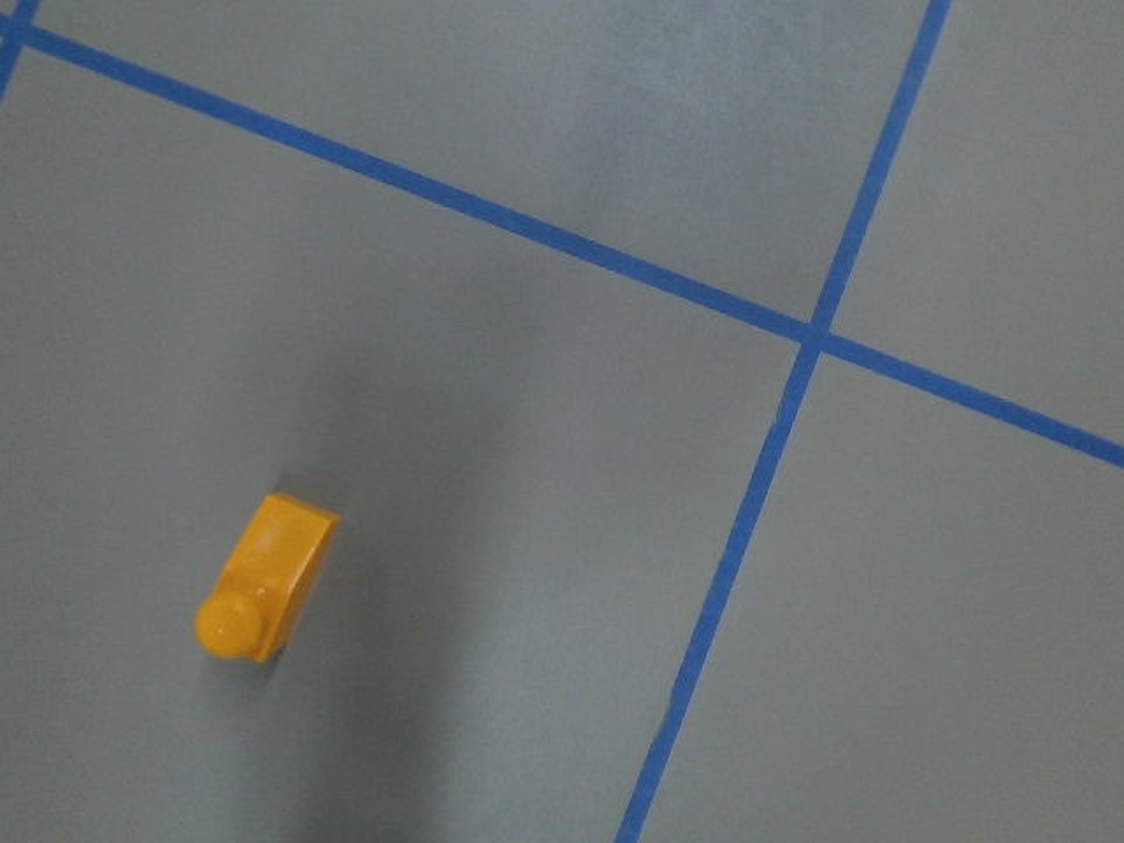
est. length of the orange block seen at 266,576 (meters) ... 0.071
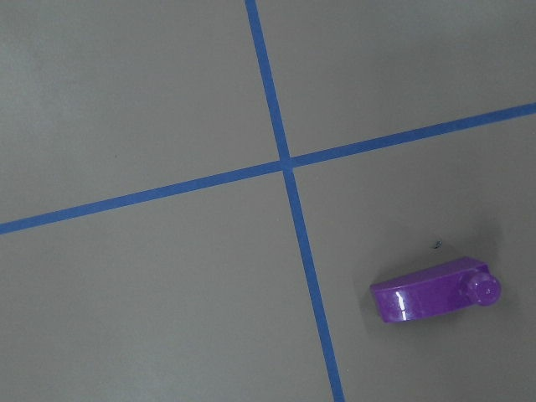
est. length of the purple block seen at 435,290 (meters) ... 0.101
